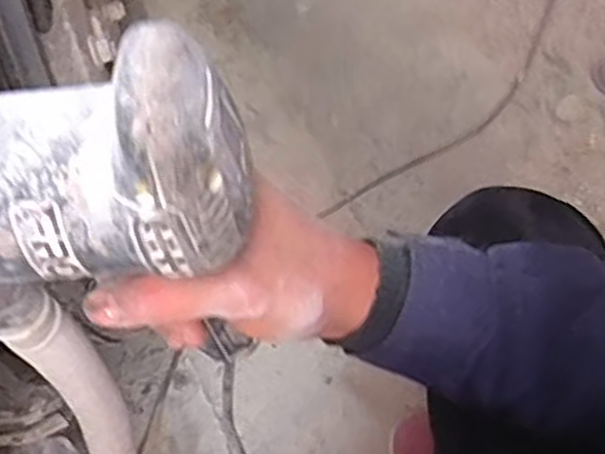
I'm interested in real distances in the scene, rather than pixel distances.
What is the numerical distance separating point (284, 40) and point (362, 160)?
0.320 metres

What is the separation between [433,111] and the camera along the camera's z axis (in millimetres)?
1338

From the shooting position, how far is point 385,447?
966 millimetres

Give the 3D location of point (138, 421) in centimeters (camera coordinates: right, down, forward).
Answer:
(-21.9, 26.1, 103.9)

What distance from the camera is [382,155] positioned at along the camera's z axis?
50.17 inches

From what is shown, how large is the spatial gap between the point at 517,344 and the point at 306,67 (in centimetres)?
104.2

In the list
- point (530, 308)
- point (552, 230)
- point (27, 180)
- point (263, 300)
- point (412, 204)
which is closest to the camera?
point (27, 180)

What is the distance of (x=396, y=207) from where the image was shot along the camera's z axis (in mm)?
1231

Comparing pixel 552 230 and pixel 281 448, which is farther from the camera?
pixel 281 448

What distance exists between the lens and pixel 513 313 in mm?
400

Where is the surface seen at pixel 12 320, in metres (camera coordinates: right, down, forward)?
(-0.145, 0.047, 0.391)

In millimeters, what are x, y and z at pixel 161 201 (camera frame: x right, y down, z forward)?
(-49, -9, 267)

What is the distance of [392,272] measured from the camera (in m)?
0.381

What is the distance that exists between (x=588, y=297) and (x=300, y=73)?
1039 mm

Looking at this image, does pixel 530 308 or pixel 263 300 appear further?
pixel 530 308

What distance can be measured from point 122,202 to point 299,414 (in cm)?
77.0

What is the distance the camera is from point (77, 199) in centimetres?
27.9

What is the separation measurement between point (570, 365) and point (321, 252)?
153 millimetres

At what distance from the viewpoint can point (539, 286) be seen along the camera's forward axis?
15.57 inches

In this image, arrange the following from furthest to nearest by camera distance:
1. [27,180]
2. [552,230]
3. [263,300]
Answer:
[552,230] → [263,300] → [27,180]

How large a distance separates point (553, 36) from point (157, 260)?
4.310 feet

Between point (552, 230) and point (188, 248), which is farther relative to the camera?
point (552, 230)

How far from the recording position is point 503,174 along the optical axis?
1264mm
